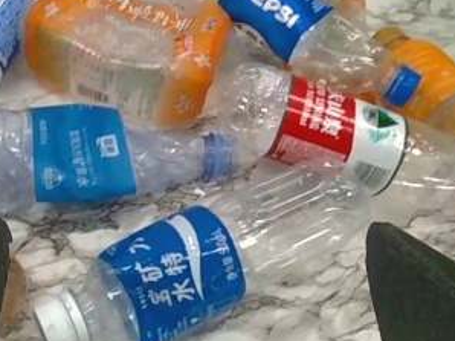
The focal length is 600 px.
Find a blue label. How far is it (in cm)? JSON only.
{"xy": [176, 268], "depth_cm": 32.8}
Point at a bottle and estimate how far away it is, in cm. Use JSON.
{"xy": [6, 161], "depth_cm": 37.1}
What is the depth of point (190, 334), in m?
0.367
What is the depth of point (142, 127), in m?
0.465
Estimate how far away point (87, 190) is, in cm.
37.6
